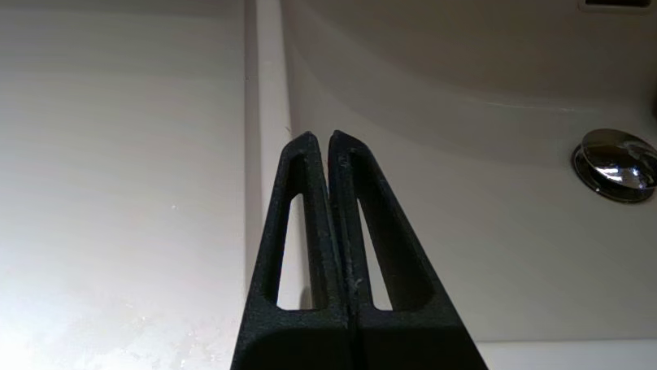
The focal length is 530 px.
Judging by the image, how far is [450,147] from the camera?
45.0 cm

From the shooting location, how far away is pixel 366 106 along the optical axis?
42.9cm

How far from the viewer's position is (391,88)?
0.461 metres

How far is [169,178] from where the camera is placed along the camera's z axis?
0.995ft

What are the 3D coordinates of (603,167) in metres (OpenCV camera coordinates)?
(0.225, -0.014, 0.456)

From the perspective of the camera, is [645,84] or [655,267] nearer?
[655,267]

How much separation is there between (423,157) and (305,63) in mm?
124

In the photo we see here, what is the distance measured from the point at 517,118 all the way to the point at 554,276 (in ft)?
0.545

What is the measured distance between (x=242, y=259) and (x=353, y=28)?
249 mm

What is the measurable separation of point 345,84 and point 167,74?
0.462ft

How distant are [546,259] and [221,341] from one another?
25.5 cm

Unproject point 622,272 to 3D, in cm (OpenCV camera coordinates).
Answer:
(20.9, 6.2, 39.9)

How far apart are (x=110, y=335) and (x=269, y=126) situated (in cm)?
12.5

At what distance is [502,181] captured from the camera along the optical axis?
1.448 ft

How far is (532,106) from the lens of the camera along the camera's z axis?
507 mm

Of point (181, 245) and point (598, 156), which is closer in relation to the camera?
point (181, 245)

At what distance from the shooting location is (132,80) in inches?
13.84

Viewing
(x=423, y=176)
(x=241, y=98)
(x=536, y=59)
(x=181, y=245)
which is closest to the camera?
(x=181, y=245)

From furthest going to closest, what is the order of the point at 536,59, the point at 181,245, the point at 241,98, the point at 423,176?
the point at 536,59, the point at 423,176, the point at 241,98, the point at 181,245

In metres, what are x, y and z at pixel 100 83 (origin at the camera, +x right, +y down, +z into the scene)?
(-0.156, -0.070, 0.346)

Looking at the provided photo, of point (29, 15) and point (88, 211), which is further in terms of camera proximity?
point (29, 15)

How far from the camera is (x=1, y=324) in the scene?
234mm

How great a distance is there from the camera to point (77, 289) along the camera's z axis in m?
0.251
